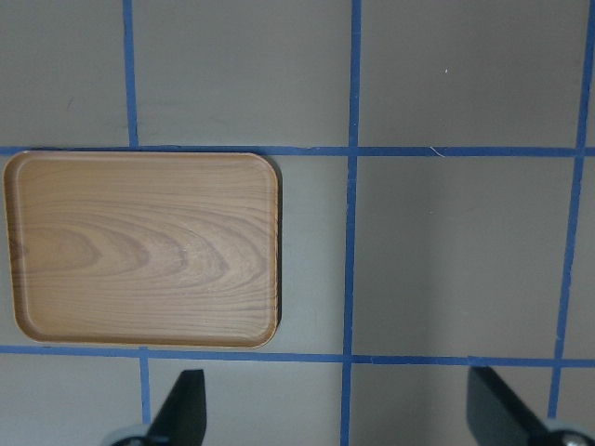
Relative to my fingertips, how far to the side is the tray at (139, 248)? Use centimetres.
Looks like 19.9 cm to the left.
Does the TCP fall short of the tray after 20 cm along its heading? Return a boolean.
true
